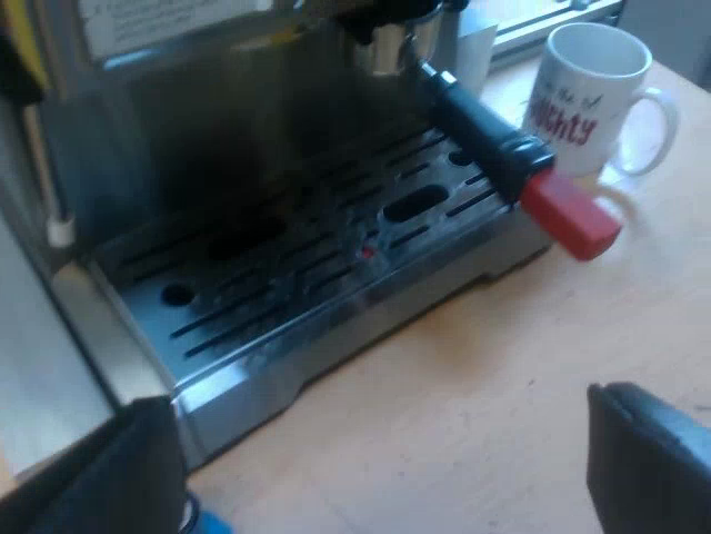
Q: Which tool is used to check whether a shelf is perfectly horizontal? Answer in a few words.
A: A spirit level
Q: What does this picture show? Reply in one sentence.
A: A metal coffee machine with a slotted tray stands on a light-coloured surface beside a printed mug, with dark gripper fingers at the bottom edges of the view.
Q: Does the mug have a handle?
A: Yes, it does.
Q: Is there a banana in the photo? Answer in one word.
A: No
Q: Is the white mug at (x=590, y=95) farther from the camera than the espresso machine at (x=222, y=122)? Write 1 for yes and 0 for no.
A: 1
